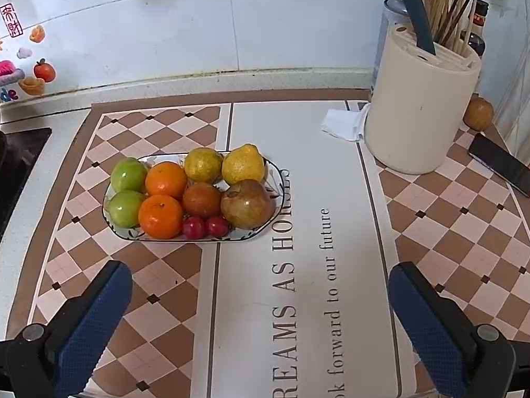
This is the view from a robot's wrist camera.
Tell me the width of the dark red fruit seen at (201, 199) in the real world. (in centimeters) 5.1
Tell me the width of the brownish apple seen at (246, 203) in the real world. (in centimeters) 6.3
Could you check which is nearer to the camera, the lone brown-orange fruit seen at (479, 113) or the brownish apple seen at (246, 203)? brownish apple
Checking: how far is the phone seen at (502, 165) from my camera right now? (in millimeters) 482
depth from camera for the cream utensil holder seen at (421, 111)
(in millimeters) 404
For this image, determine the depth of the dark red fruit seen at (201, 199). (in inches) 16.5
